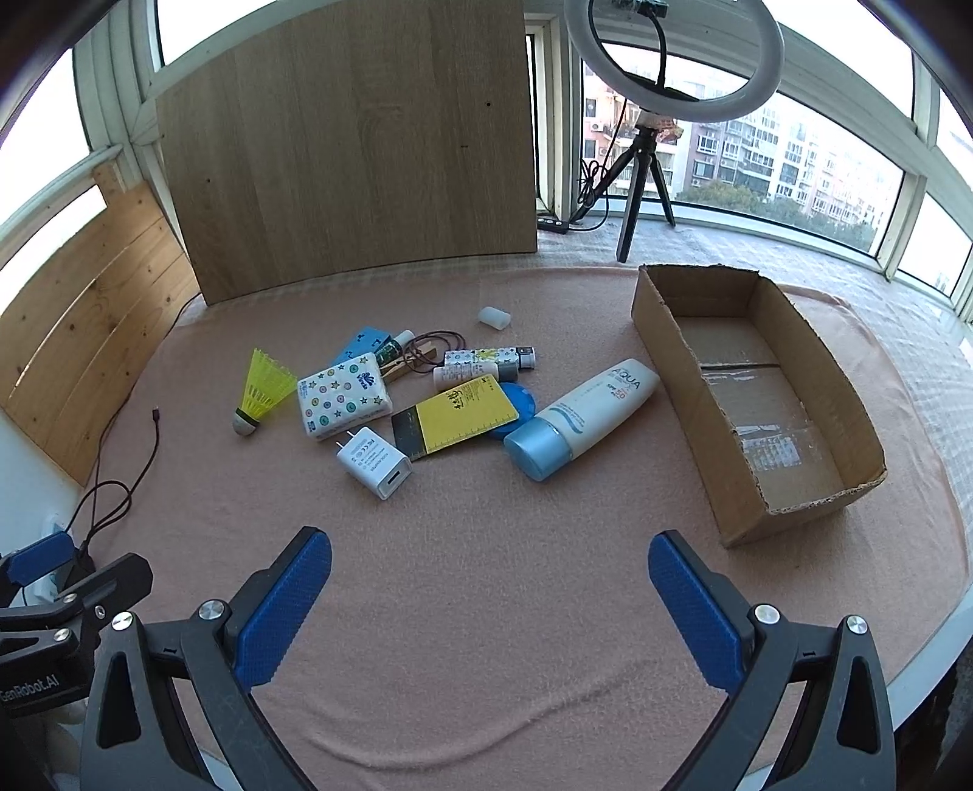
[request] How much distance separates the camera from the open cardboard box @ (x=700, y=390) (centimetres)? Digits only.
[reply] 24.1
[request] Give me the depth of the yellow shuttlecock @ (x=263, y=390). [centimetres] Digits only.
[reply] 30.7
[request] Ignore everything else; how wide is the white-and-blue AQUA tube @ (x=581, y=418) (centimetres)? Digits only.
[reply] 4.4
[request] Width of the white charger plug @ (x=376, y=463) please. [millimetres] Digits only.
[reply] 36
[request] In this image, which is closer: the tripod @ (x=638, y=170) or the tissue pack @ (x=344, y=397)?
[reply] tissue pack
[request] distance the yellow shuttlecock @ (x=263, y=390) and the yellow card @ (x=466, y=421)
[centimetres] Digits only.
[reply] 19.7
